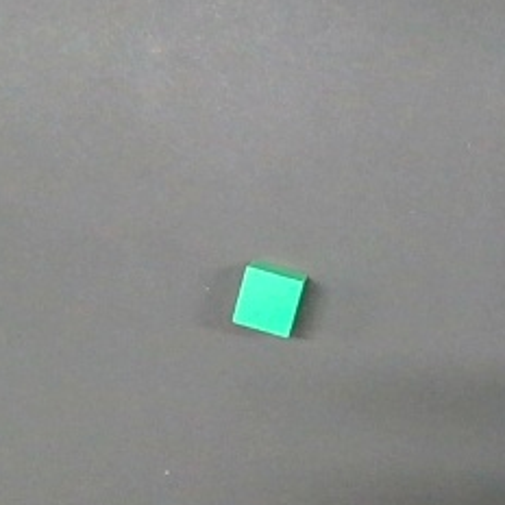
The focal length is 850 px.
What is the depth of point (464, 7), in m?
0.500
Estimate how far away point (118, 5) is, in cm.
50.2
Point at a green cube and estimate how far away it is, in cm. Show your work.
Position in the image: (268, 297)
Endpoints: (261, 329), (278, 266)
Span in the image = √((278 − 261)² + (329 − 266)²) = 65 px
Real span ≈ 4.0 cm
Depth = focal length × real span ÷ span in the image = 850 × 4.0 ÷ 65 = 52.3 cm
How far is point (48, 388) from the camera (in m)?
0.547
